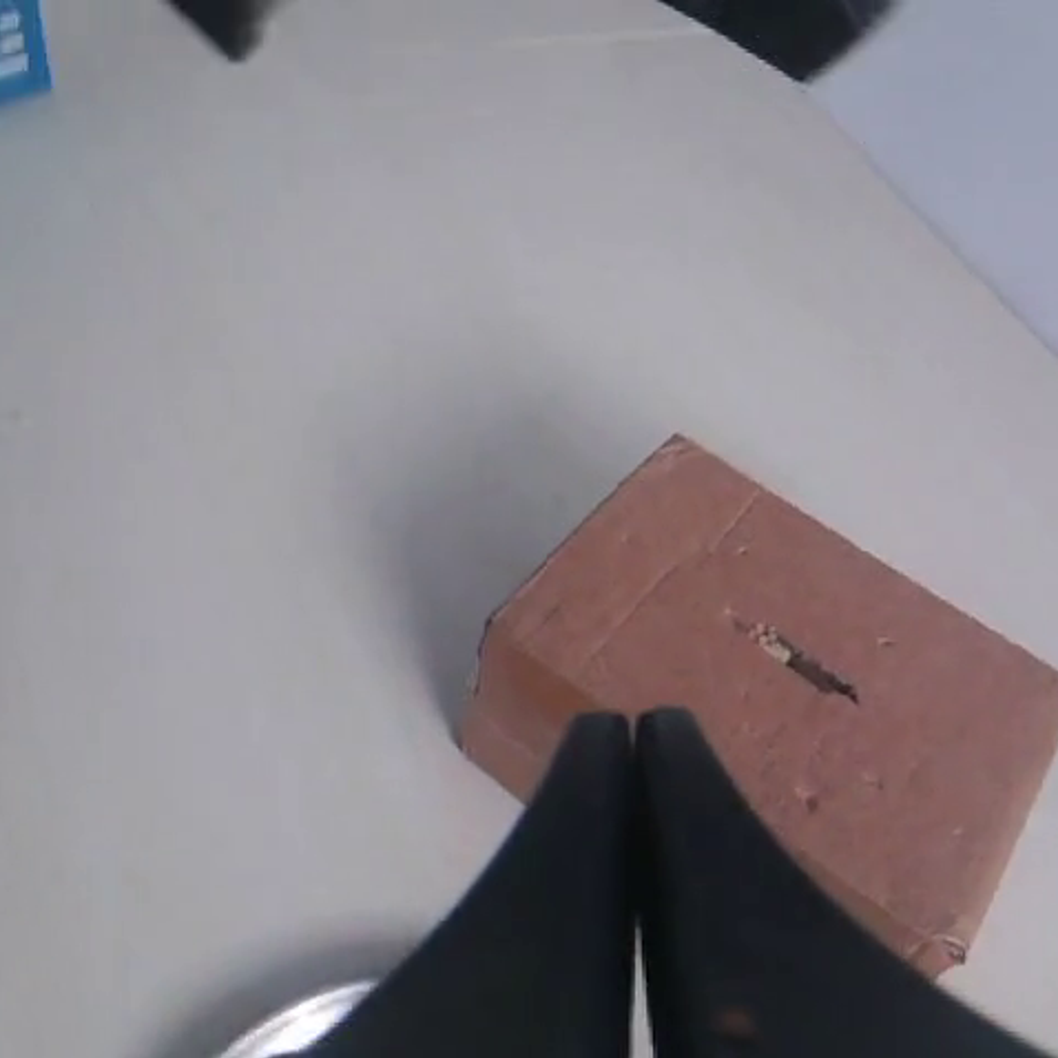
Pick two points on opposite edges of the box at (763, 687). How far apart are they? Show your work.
True size: about 19.9 cm
Opposite edges: (524, 584), (1030, 803)
Size in the image = sqrt((1030 - 524)^2 + (803 - 584)^2) = 551 px
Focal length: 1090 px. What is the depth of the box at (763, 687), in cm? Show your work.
Depth = focal length * true size / size in the image = 1090 * 19.9 / 551 = 39.4 cm
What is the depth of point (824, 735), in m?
0.40
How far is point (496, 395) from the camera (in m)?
0.62
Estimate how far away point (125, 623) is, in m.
0.49
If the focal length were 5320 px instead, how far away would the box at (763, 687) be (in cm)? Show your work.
Depth = focal length * true size / size in the image = 5320 * 19.9 / 551 = 192.1 cm
